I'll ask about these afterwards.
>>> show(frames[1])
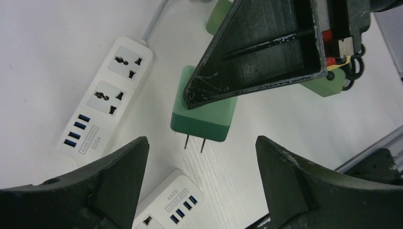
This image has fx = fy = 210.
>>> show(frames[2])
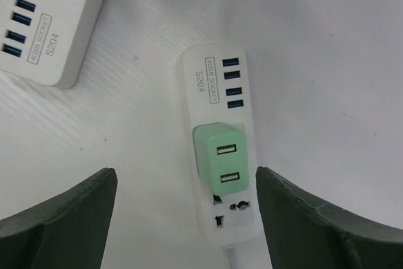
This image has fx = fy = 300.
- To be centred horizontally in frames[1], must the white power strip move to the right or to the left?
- Right.
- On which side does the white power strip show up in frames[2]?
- Left.
